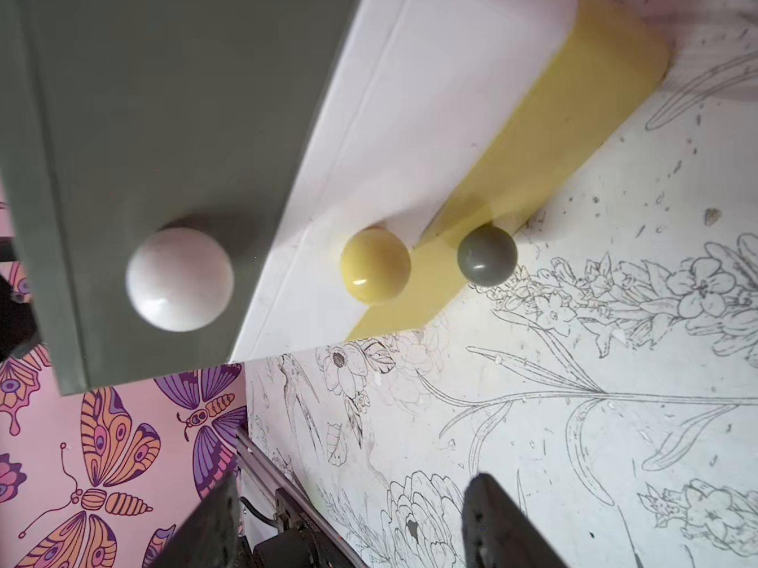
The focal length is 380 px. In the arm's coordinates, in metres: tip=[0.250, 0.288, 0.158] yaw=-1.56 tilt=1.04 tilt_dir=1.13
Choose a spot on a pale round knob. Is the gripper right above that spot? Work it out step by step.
Pale round knob: pixel (180, 277)
Going straight down, the gripper lands at: (628, 386)
Error right in the image ≈ -0.036 m
Error up in the image ≈ 0.050 m
Image right, in the arm's axes = (cos(yaw), sin(yaw)) = (cos(-1.56), sin(-1.56)) = (0.011, -1.000)
Image up, in the arm's axes = (-sin(yaw), cos(yaw)) = (1.000, 0.011)
Move = error right × image right + error up × image up = -0.036 × (0.011, -1.000) + 0.050 × (1.000, 0.011) = (0.050, 0.037) m
Target = tip + move = (0.250, 0.288) + (0.050, 0.037) = (0.300, 0.325) m
Length of the move = √(0.050² + 0.037²) = 0.062 m
Lined up (within 0.02 m)? 0.062 ≥ 0.02, so no
